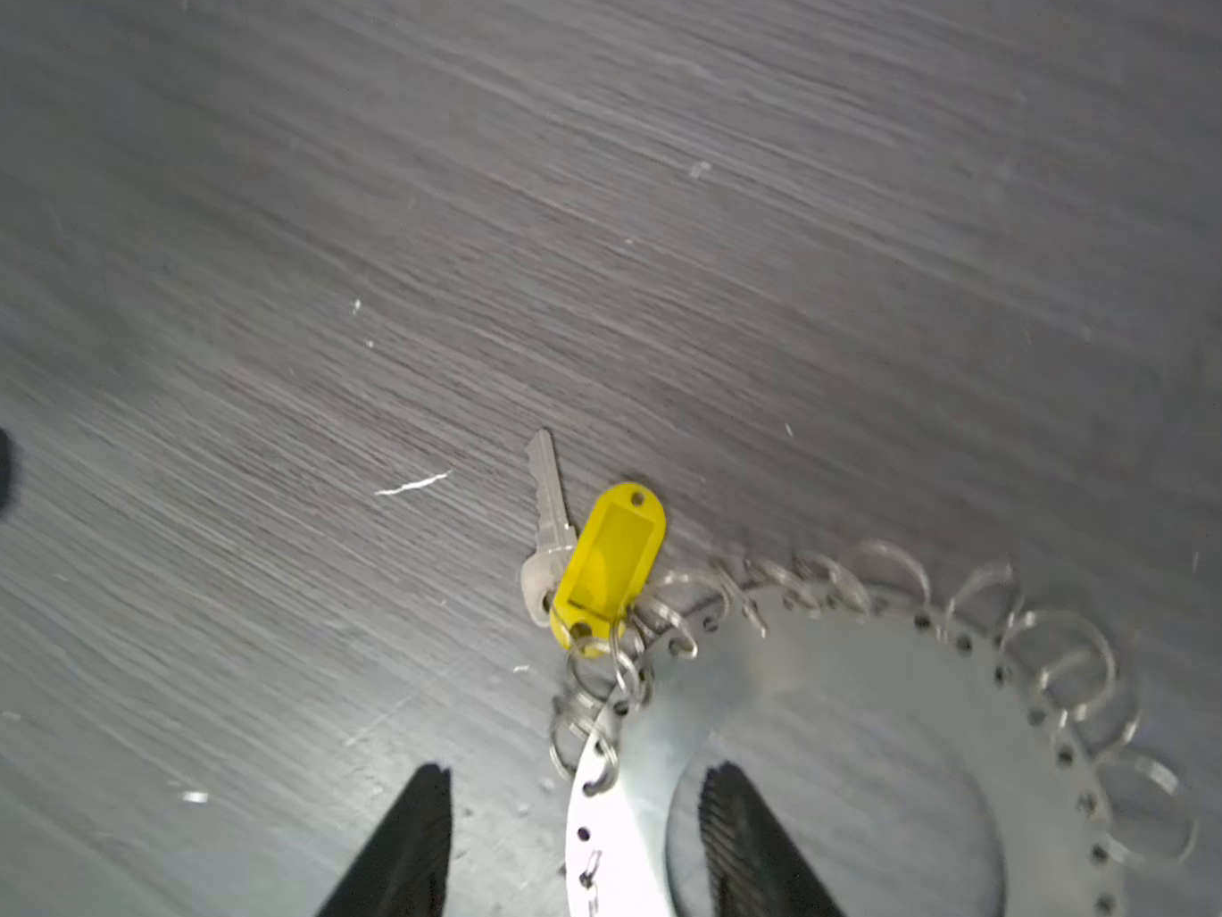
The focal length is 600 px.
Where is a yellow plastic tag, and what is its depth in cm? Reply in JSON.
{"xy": [617, 550], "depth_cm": 17.3}
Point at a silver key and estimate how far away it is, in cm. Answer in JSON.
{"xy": [545, 565], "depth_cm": 17.7}
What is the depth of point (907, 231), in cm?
16.9
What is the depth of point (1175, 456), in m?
0.156
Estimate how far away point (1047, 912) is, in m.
0.155
